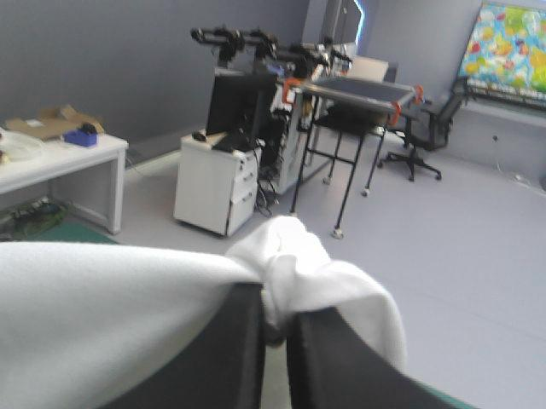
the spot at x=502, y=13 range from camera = 515.2 cm
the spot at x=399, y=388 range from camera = 6.5 cm
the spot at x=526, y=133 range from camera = 516.4 cm
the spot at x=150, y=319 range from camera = 10.6 cm
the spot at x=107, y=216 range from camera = 259.3 cm
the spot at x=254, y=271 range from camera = 10.3 cm
